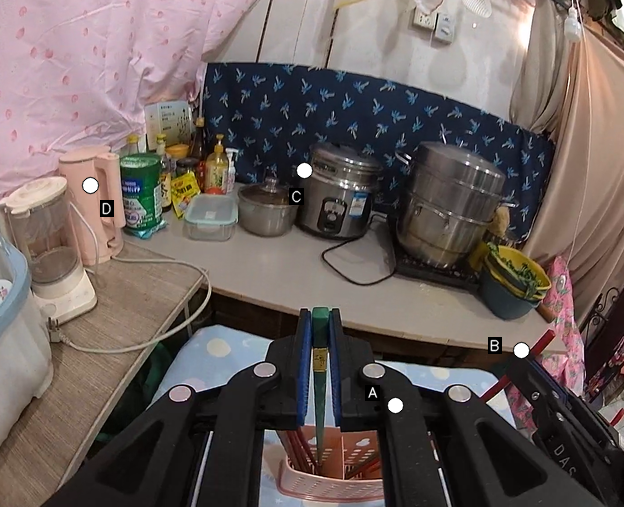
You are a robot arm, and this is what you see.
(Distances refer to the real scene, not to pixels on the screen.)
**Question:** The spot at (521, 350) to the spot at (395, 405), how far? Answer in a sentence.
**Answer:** The actual distance between the spot at (521, 350) and the spot at (395, 405) is close to 774 mm.

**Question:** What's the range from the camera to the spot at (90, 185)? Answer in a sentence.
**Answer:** In camera coordinates, the spot at (90, 185) has a depth of 412 mm.

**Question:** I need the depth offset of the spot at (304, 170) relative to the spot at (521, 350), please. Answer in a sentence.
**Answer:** Measured from the camera, the spot at (304, 170) sits behind the spot at (521, 350) by 247 mm.

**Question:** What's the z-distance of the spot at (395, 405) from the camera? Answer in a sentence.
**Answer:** The distance between the lens and the spot at (395, 405) is 62 mm.

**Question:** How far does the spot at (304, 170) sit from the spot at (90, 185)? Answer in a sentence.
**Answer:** A string stretched from the spot at (90, 185) to the spot at (304, 170) would measure 592 mm.

